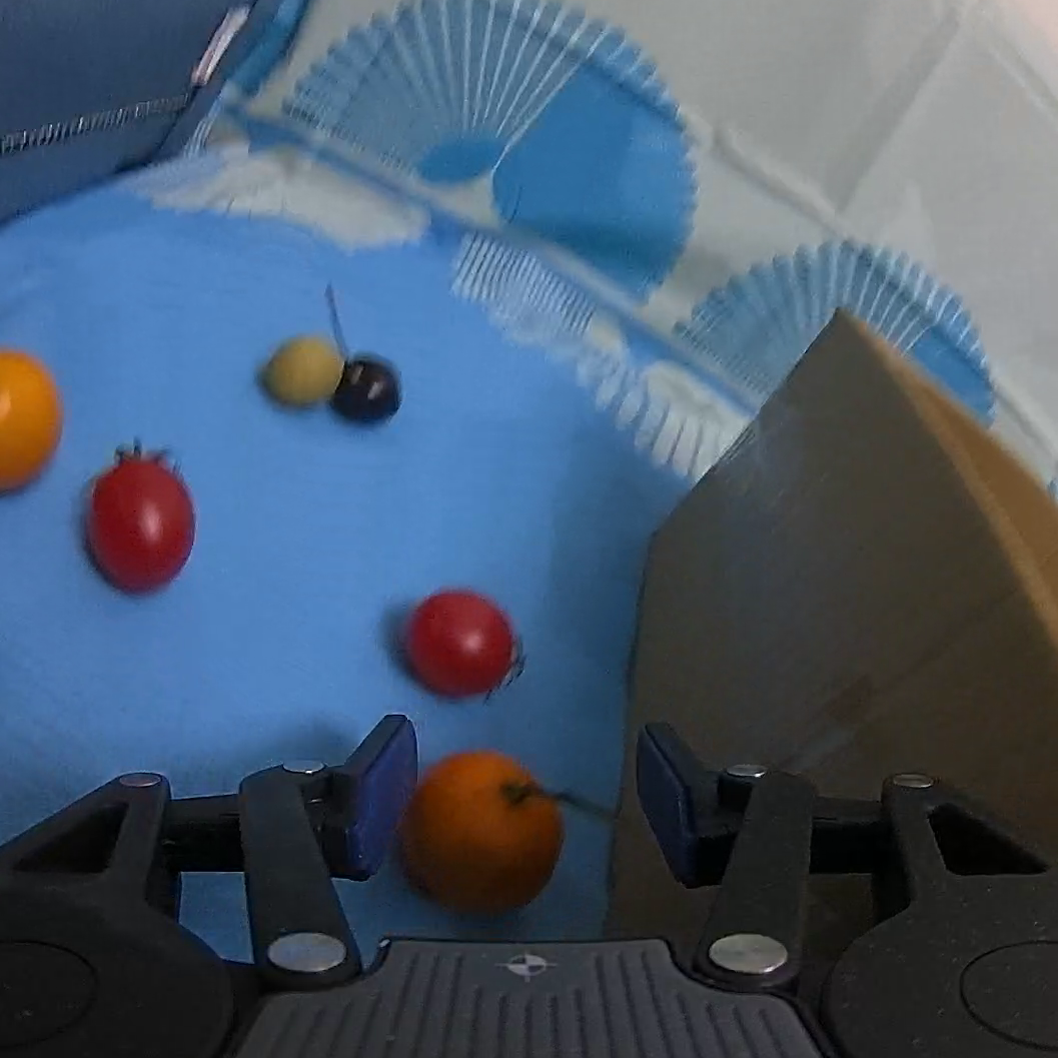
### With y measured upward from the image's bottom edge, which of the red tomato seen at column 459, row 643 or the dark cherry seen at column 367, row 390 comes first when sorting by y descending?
the dark cherry

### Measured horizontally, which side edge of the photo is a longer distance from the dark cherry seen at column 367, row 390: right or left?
right

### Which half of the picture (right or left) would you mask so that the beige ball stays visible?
right

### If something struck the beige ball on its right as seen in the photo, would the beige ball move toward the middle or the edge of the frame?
the edge

